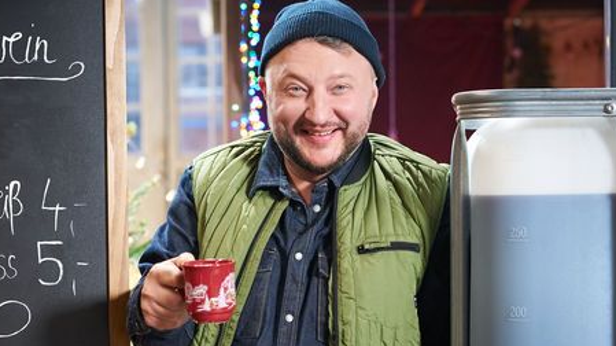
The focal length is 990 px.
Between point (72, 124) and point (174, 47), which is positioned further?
point (174, 47)

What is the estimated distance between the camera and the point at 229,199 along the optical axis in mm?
2062

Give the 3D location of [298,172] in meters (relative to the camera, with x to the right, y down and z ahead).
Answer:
(-0.02, 0.00, 2.05)

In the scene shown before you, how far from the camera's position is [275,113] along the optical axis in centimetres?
199

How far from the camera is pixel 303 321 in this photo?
1966 millimetres

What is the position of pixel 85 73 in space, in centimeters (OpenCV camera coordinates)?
(-45, -20, 197)

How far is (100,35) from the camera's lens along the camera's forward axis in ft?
6.49

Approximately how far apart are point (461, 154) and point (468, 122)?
0.06 meters

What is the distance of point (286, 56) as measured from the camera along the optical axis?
78.0 inches

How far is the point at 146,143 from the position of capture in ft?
24.1

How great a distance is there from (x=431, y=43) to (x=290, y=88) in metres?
3.76

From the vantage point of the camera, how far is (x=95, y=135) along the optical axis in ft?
6.45

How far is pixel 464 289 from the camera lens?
1.73 m

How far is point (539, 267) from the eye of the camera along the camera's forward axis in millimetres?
1698

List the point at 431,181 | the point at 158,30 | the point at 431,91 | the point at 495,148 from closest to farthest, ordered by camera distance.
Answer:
the point at 495,148 < the point at 431,181 < the point at 431,91 < the point at 158,30

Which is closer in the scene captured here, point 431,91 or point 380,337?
point 380,337

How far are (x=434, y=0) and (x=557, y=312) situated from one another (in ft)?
13.4

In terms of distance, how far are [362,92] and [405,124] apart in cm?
350

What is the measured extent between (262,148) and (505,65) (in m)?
3.84

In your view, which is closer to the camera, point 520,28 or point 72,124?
point 72,124

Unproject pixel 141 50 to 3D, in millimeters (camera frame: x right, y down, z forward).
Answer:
(-1243, -919, 7368)

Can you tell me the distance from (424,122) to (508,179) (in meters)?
3.80

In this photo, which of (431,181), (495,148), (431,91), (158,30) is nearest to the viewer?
(495,148)
